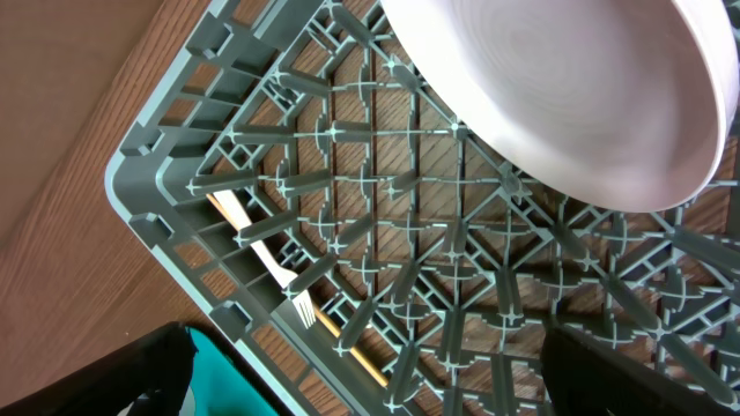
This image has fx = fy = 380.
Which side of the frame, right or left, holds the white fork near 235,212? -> left
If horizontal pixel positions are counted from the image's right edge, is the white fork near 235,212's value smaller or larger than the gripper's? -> larger
